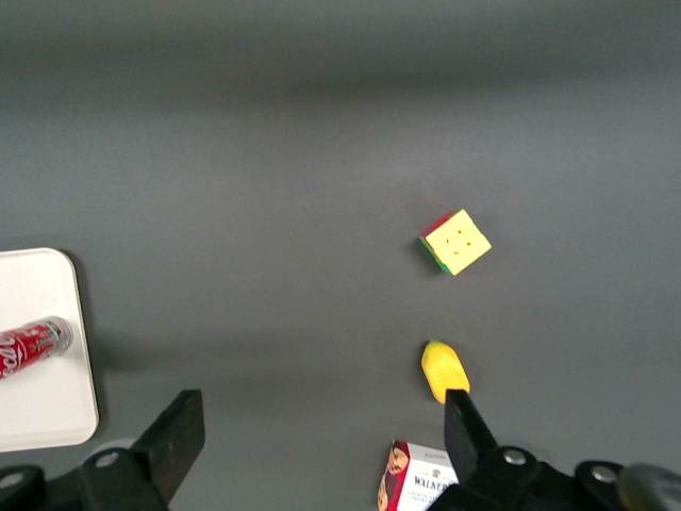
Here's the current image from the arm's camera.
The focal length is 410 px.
* **the bottle at (33, 346) ↔ point (605, 199) distance:** 729 mm
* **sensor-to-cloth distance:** Not visible
* **the lemon range from camera:** 497 mm
* **depth reading for point (572, 422):** 553 mm
